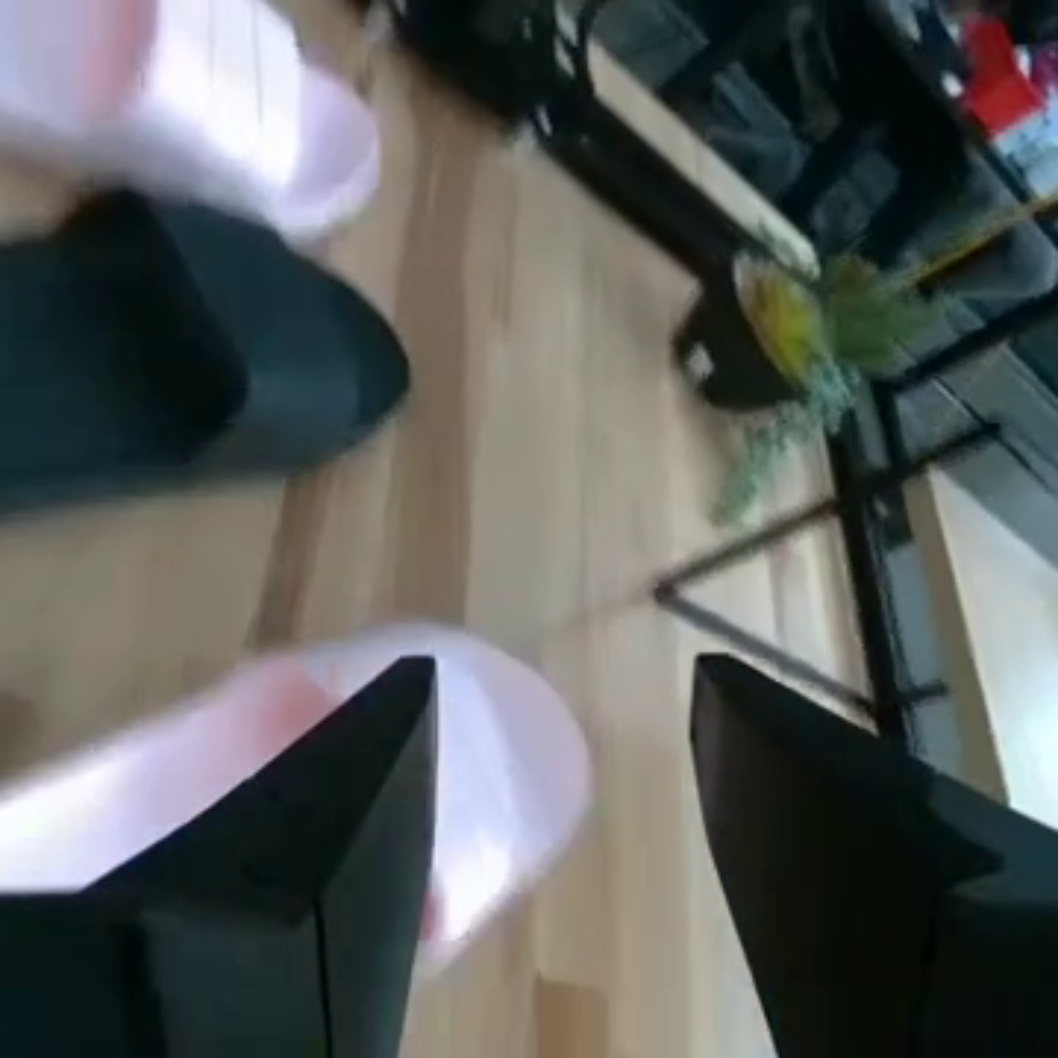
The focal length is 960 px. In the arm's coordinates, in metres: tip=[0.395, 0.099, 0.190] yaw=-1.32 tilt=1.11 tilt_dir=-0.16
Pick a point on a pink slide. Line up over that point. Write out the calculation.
Pink slide: at (154, 92)
Going straight down, the gripper lands at: (38, 950)
Gap right in the picture ≈ -0.048 m, ignoring height (the point only appears right of the landing spot because of the viewpoint)
Gap up in the picture ≈ 0.253 m
Picture right, in the arm's axes = (cos(yaw), sin(yaw)) = (cos(-1.32), sin(-1.32)) = (0.248, -0.969)
Picture up, in the arm's axes = (-sin(yaw), cos(yaw)) = (0.969, 0.248)
Move = gap right · picture right + gap up · picture up = -0.048 · (0.248, -0.969) + 0.253 · (0.969, 0.248) = (0.233, 0.109) m
Goal = tip + move = (0.395, 0.099) + (0.233, 0.109) = (0.628, 0.208) m
Distance to move = √(0.233² + 0.109²) = 0.257 m
Already lined up (within 0.02 m)? 0.257 ≥ 0.02, so no
